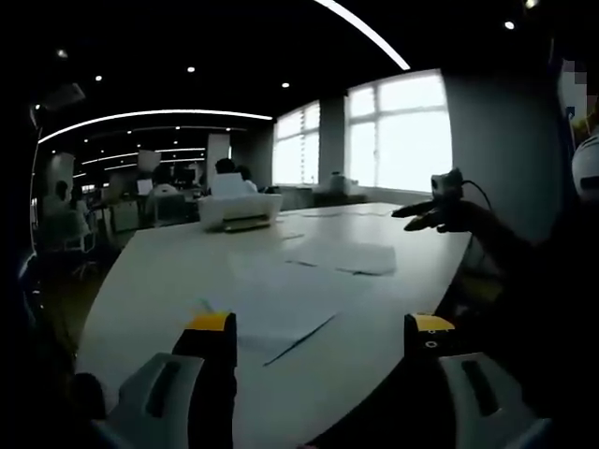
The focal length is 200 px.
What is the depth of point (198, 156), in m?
4.964
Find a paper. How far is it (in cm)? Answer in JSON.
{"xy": [343, 256], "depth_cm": 55.8}
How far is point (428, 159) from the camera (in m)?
2.061
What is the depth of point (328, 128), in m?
3.139
